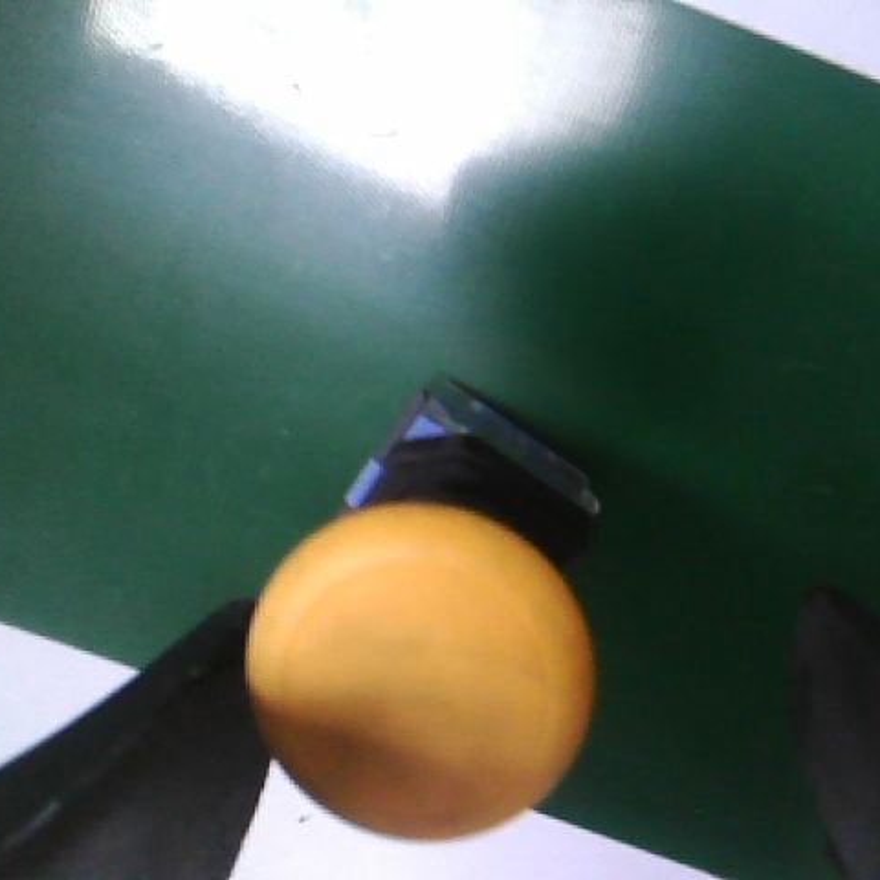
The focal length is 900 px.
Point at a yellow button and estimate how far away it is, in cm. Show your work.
Location: (420, 660)
Opposite edges: (248, 670), (593, 670)
Apparent size = 593 - 248 = 345 px
Real size ≈ 3.5 cm
Depth = focal length * real size / apparent size = 900 * 3.5 / 345 = 9.1 cm
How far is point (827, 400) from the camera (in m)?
0.166
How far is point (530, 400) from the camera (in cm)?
16.7
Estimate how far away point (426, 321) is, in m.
0.165
